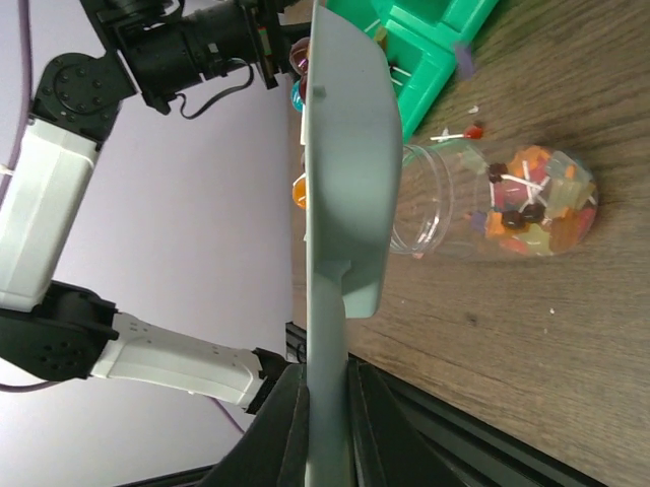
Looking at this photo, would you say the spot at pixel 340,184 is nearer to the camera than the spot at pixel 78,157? Yes.
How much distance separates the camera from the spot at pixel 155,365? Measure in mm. Around 456 mm.
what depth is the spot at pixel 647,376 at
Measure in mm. Around 222 mm.
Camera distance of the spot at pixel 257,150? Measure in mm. Around 875 mm.
